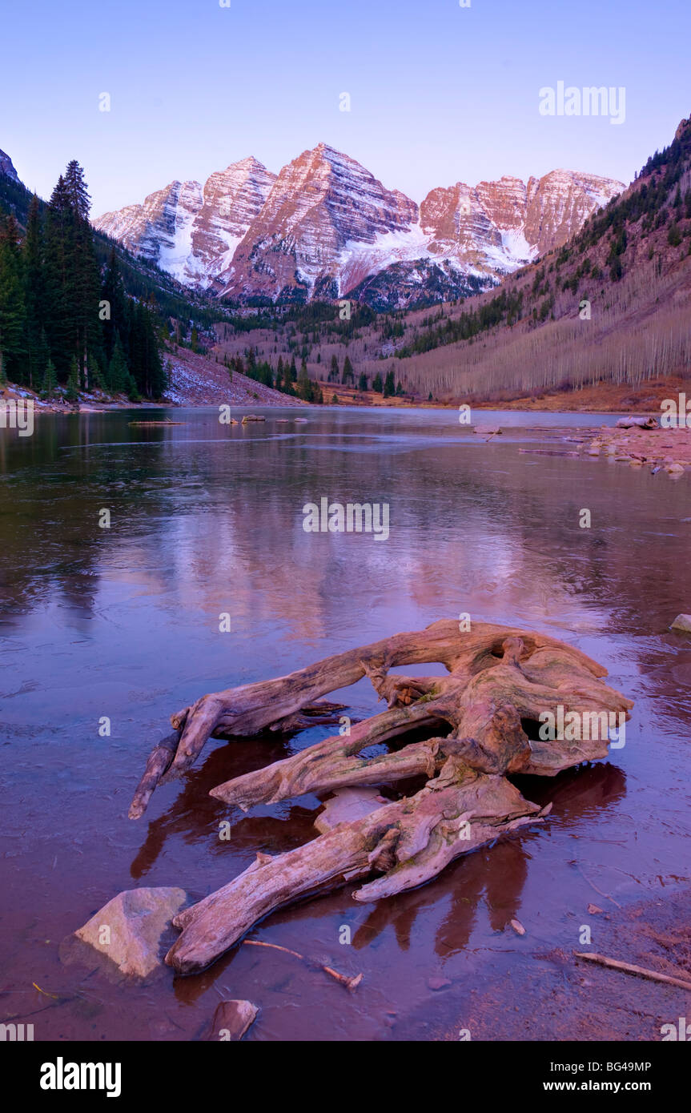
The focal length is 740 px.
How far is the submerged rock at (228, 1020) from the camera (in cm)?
398.0
